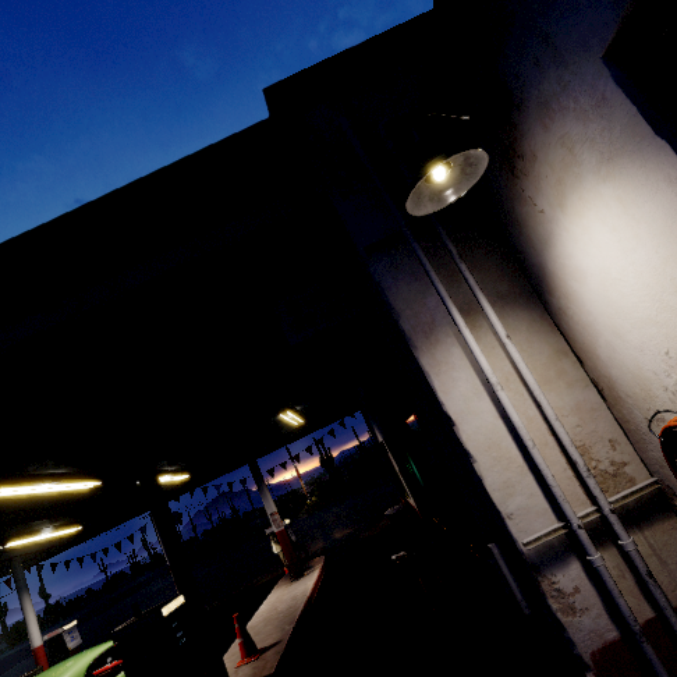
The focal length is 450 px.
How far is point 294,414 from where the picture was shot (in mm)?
11946

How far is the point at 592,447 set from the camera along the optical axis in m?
2.74

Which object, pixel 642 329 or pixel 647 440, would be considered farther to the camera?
pixel 647 440

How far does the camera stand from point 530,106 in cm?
232

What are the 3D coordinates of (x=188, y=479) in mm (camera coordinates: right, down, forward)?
(-5255, 4996, 15151)

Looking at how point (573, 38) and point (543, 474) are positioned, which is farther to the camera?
point (543, 474)

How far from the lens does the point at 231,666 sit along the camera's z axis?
6.99 meters

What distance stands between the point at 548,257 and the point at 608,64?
1.09 meters

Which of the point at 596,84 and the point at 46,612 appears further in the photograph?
the point at 46,612

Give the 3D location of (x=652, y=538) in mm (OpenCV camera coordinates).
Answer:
(1813, 1166, 2579)

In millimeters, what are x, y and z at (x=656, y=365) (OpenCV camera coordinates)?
(1559, 144, 2242)

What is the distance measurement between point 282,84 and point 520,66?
191 cm

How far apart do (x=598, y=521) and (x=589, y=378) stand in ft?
2.81

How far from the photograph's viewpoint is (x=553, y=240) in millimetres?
2596

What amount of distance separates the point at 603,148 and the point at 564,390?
1449 millimetres

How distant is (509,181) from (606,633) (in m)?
2.65

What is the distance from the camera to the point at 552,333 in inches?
116

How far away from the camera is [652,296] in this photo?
2.08 m

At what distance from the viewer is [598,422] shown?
9.11ft

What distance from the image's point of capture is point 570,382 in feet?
9.36

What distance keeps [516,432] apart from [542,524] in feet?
1.81

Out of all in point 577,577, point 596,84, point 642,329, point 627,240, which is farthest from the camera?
point 577,577

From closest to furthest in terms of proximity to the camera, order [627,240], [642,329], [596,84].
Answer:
1. [596,84]
2. [627,240]
3. [642,329]
